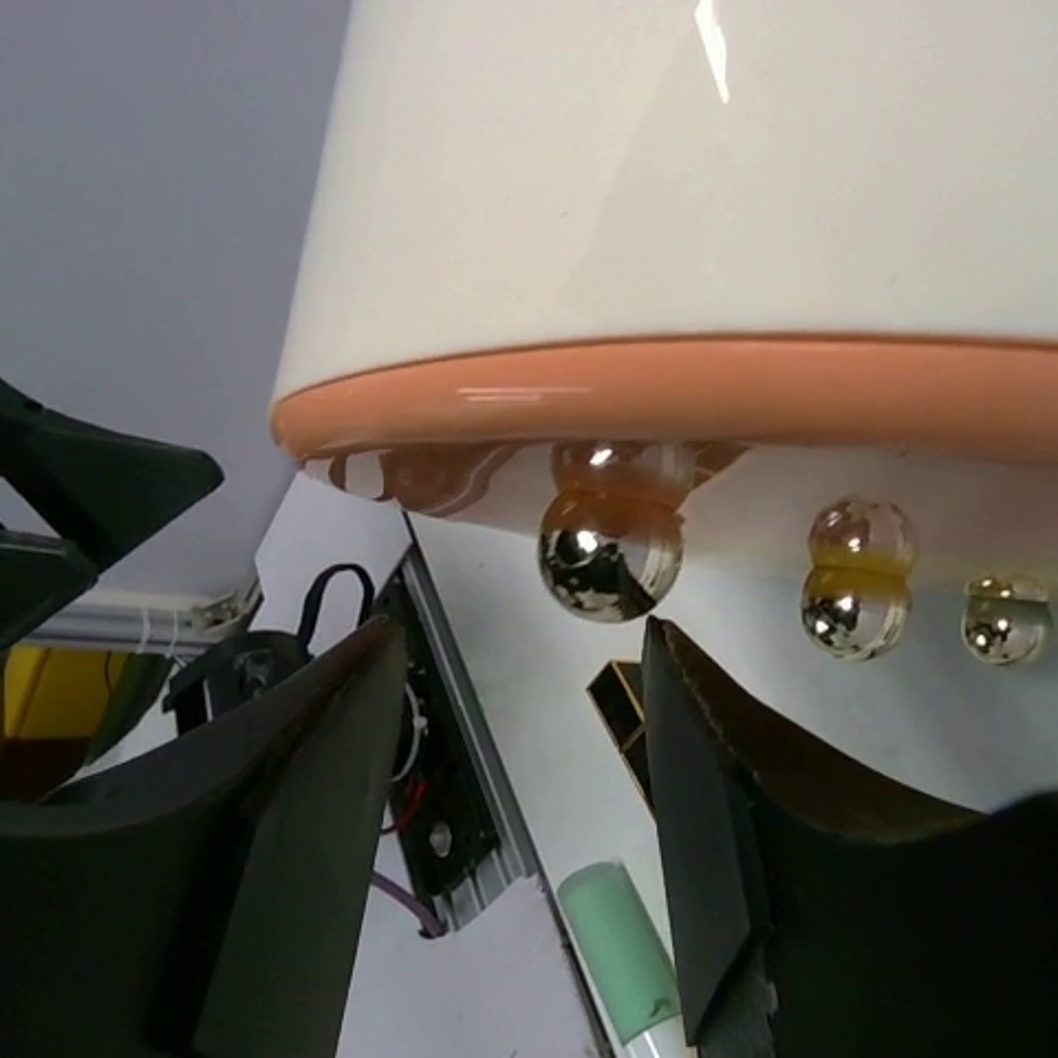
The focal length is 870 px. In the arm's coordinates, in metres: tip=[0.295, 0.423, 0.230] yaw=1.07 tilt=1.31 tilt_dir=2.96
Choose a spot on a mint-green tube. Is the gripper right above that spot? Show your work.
Mint-green tube: at (616, 937)
Spot straight below the gripper: (1030, 706)
Offset right in the picture ≈ -0.178 m
Offset up in the picture ≈ -0.089 m
Picture right, in the arm's axes = (cos(yaw), sin(yaw)) = (cos(1.07), sin(1.07)) = (0.480, 0.877)
Picture up, in the arm's axes = (-sin(yaw), cos(yaw)) = (-0.877, 0.480)
Move = offset right × picture right + offset up × picture up = -0.178 × (0.480, 0.877) + (-0.089) × (-0.877, 0.480) = (-0.007, -0.199) m
New position = tip + move = (0.295, 0.423) + (-0.007, -0.199) = (0.288, 0.224) m
Distance to move = √((-0.007)² + (-0.199)²) = 0.199 m
Lined up (within 0.02 m)? 0.199 ≥ 0.02, so no
